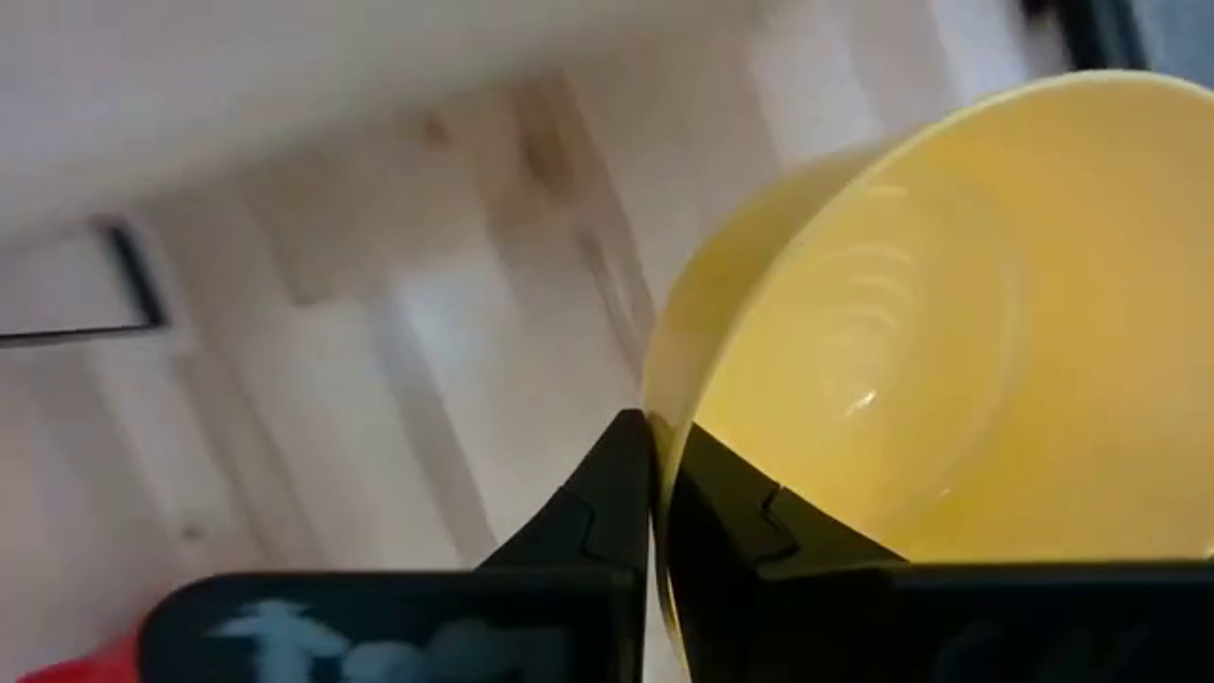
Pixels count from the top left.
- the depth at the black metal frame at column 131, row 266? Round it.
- 26 cm
